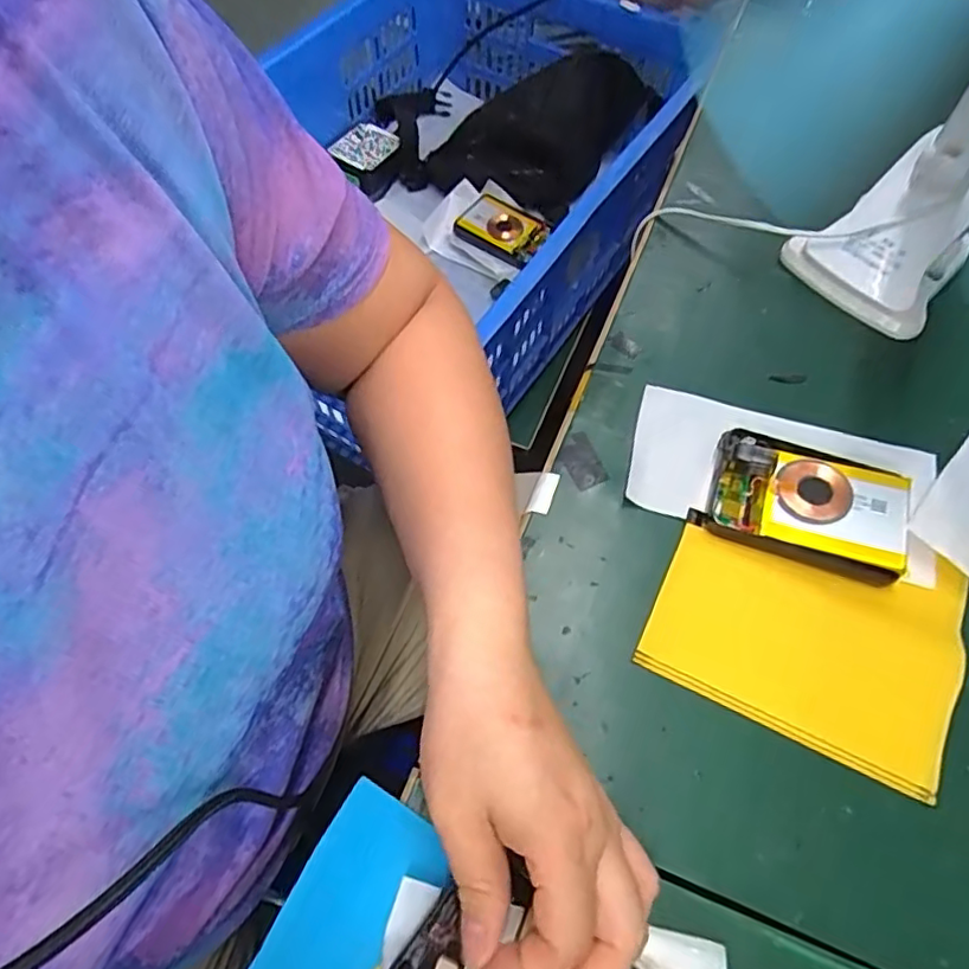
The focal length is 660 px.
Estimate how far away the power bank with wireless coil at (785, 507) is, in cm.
38.5
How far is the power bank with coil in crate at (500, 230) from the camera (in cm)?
76.3
